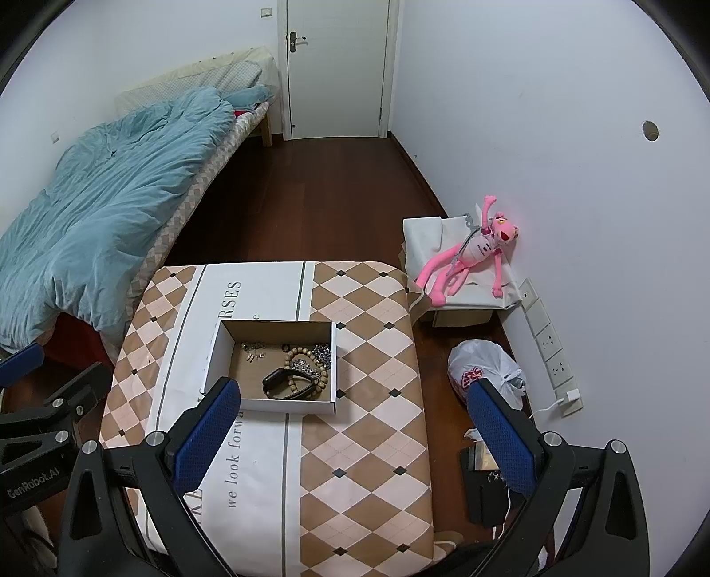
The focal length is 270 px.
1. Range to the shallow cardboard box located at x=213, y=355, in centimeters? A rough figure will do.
Approximately 35 cm.
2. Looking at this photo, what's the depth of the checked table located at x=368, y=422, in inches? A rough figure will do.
Approximately 14 in.
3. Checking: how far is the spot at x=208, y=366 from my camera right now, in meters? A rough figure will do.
Approximately 0.33 m.
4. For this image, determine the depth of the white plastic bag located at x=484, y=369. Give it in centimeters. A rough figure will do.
Approximately 71 cm.
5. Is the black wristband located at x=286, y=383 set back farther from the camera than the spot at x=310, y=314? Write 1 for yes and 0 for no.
0
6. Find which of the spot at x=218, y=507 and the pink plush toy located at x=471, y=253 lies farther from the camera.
The pink plush toy located at x=471, y=253.
